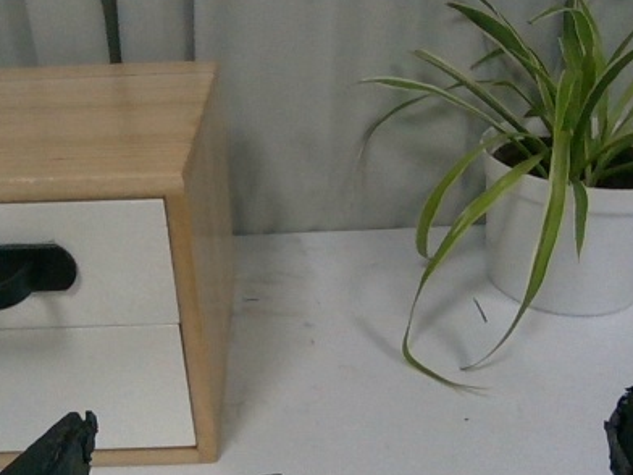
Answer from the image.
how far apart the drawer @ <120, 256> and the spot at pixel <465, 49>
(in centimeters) Close to 42.7cm.
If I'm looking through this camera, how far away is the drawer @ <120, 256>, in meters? Depth: 0.341m.
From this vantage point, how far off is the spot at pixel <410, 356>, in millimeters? The spot at pixel <410, 356> sits about 535mm away.
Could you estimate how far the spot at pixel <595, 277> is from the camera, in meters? Maybe 0.564m.
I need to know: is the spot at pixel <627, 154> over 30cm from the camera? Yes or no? yes
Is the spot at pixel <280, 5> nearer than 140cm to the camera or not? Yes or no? yes
